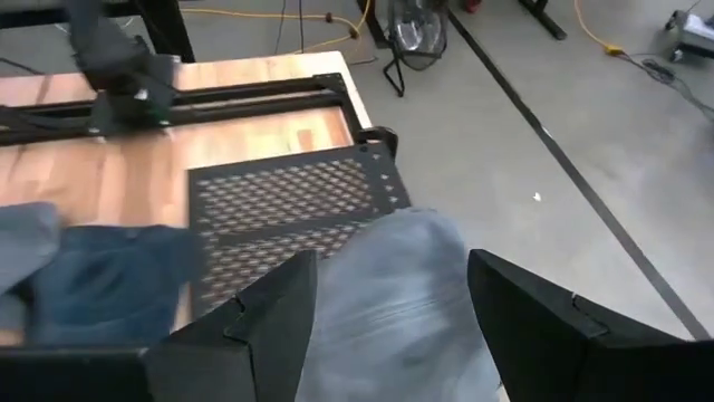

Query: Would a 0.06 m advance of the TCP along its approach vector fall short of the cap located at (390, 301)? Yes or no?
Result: yes
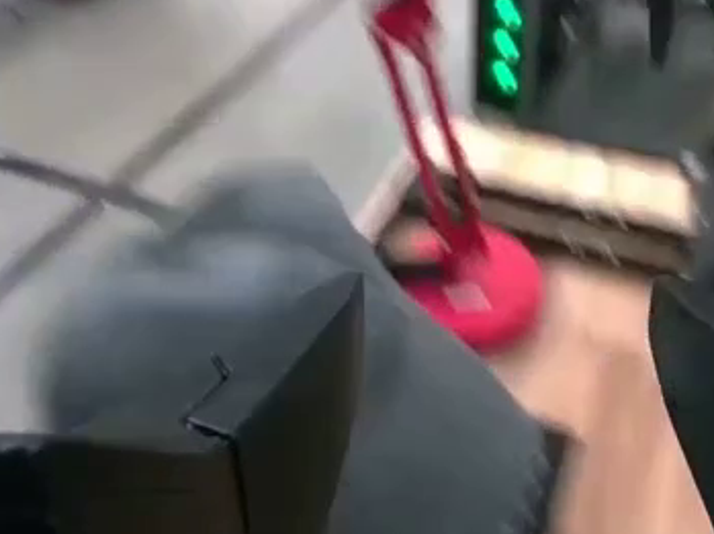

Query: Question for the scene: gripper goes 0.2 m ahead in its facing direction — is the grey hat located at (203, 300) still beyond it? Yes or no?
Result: no
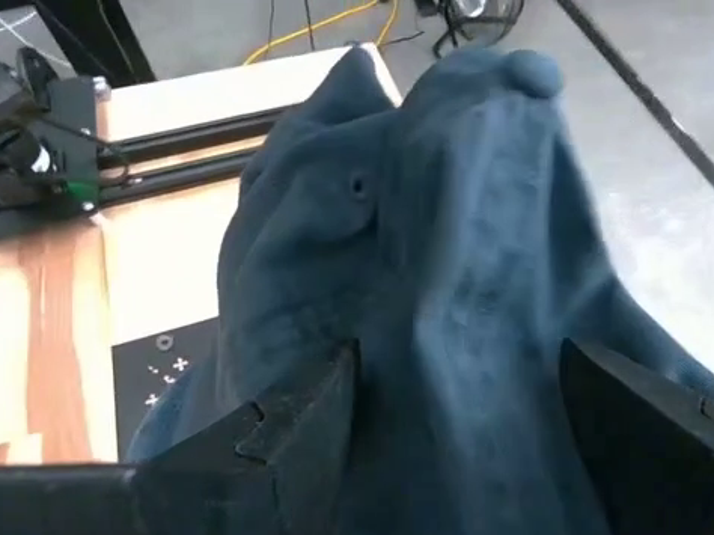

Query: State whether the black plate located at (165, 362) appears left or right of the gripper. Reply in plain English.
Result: From what I can see, left.
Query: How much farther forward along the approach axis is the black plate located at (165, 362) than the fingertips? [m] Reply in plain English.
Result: 0.14 m or so.
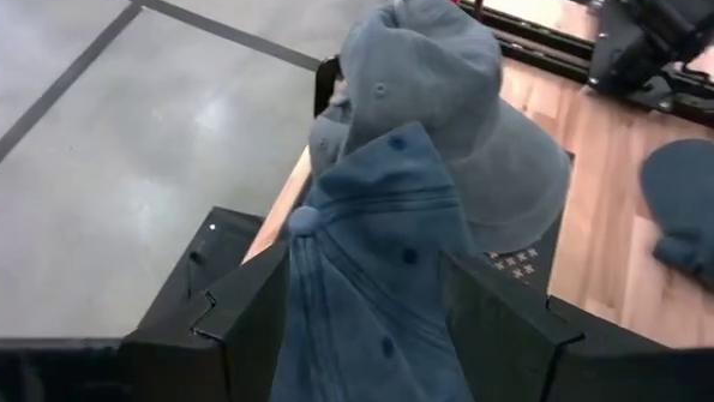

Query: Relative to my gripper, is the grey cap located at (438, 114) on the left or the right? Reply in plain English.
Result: Right!
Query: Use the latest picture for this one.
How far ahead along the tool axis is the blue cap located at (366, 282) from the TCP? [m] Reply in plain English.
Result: About 0.07 m along the axis.
